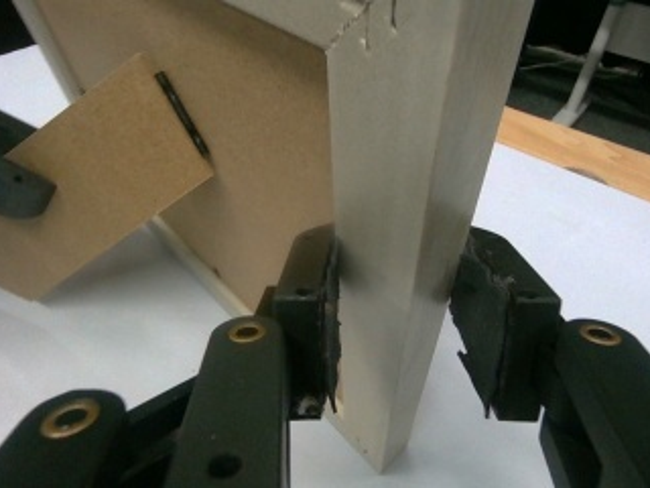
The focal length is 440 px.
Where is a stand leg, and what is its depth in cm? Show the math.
Position in the image: (74, 184)
Opposite edges: (36, 133), (114, 244)
Span in pixels = √((114 - 36)² + (244 - 133)²) = 136 px
Physical span ≈ 5.6 cm
Distance from the camera = focal length · physical span / span in pixels = 440 · 5.6 / 136 = 18.1 cm
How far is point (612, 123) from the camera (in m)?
1.606
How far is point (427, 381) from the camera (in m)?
0.220
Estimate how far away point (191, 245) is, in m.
0.257
